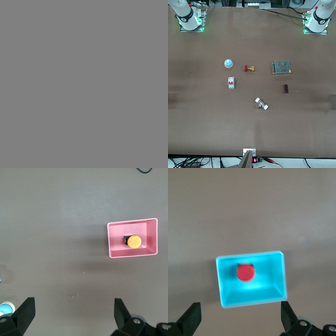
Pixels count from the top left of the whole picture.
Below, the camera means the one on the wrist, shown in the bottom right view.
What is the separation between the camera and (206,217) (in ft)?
1.130

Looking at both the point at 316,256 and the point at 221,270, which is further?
the point at 316,256

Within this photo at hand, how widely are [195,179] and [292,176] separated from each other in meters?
0.251

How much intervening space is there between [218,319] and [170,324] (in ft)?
0.920

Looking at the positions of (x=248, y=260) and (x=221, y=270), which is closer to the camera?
(x=221, y=270)

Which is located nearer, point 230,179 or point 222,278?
point 222,278

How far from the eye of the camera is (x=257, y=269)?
365mm

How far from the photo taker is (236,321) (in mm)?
361

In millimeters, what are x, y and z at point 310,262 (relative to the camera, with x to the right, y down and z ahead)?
(162, 29, 376)

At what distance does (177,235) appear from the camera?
13.38 inches

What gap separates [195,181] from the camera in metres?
0.338

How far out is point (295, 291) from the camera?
374mm

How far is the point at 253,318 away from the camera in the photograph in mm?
365

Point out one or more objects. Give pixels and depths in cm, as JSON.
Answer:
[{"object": "red button", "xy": [245, 273], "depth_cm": 28.4}, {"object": "cyan box", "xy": [221, 283], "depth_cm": 29.5}]

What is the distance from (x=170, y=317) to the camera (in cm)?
34.3

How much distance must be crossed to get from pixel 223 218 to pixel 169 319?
29.3 cm

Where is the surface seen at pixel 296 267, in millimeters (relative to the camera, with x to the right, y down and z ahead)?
(123, 43, 373)

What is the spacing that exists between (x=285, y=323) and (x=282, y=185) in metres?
0.338
